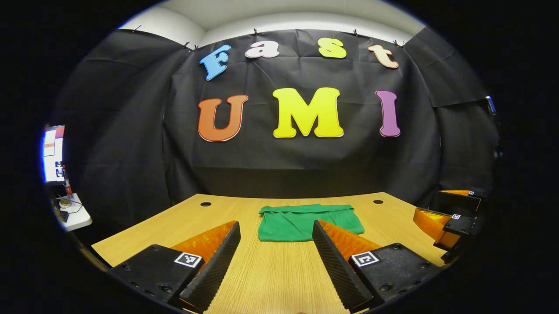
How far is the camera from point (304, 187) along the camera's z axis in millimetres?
733

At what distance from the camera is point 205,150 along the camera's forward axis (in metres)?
0.701

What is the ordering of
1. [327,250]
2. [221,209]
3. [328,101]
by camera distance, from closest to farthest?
[327,250] → [221,209] → [328,101]

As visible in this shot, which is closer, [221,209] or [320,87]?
[221,209]

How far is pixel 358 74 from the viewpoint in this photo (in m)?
0.617

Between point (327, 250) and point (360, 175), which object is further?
point (360, 175)

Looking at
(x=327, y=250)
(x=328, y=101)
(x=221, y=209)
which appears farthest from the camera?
(x=328, y=101)

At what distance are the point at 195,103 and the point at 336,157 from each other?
892 mm

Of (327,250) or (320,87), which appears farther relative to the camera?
(320,87)

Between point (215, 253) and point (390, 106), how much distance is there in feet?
3.200

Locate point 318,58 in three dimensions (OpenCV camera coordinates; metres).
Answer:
(0.267, -0.761, 0.663)

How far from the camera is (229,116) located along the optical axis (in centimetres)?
71.2

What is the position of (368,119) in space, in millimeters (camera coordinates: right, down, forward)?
(500, -251, 632)

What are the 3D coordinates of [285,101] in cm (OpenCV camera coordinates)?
(4.1, -35.7, 70.1)

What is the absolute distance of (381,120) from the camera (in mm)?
608

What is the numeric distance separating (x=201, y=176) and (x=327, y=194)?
724 mm

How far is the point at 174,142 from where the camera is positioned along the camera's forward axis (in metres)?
0.660

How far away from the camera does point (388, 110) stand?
0.582 m

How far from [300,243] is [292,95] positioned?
0.761 metres

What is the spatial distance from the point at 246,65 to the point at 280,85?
1.009 feet

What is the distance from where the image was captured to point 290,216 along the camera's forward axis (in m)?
0.473

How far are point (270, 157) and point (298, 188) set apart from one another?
246mm

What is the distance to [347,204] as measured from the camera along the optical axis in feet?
1.841
